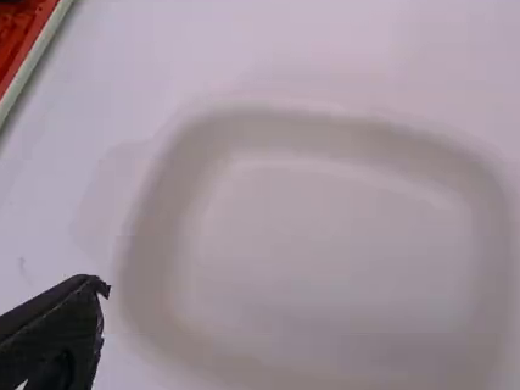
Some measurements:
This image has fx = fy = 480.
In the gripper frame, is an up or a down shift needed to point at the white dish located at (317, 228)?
To aim directly at the white dish located at (317, 228), the end effector must shift, in its own frame, down.
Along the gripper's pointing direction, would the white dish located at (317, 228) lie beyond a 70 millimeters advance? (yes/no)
yes
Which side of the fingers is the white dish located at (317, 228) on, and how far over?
Roughly 9 millimeters to the left for the white dish located at (317, 228).
